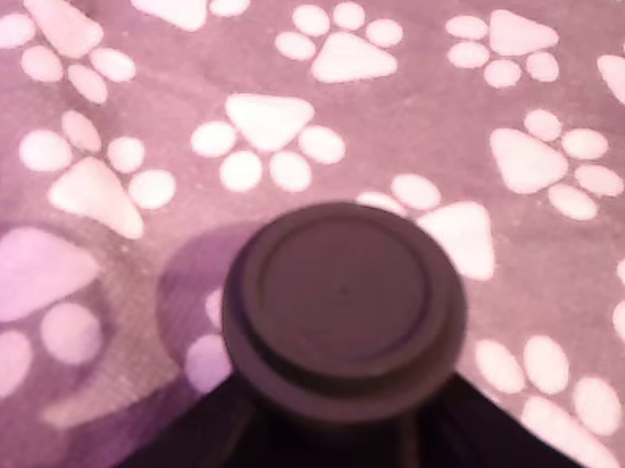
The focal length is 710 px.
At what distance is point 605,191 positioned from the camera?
0.557 feet

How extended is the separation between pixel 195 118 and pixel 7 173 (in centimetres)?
4.4

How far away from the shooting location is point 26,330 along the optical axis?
4.88 inches

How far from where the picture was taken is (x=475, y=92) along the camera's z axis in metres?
0.184

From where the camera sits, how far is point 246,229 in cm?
15.3

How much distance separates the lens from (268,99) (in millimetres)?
175

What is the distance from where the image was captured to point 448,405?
0.104 metres

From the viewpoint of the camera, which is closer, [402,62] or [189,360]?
[189,360]

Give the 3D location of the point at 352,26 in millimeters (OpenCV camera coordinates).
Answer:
(11, -56, 193)

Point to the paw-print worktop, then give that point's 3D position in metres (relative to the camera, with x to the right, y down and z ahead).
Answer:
(276, 18), at (-0.010, -0.058, 0.192)

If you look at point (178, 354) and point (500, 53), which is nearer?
point (178, 354)

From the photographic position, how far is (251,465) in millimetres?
107

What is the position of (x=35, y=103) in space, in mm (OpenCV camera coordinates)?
(-60, -28, 154)

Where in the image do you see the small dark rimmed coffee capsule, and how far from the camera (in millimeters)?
(341, 308), 96 millimeters

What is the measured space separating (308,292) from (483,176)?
0.085 m

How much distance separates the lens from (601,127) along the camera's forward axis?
0.181m

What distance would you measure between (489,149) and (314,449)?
0.086 meters

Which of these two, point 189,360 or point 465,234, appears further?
point 465,234

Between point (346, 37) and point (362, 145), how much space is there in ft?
0.123
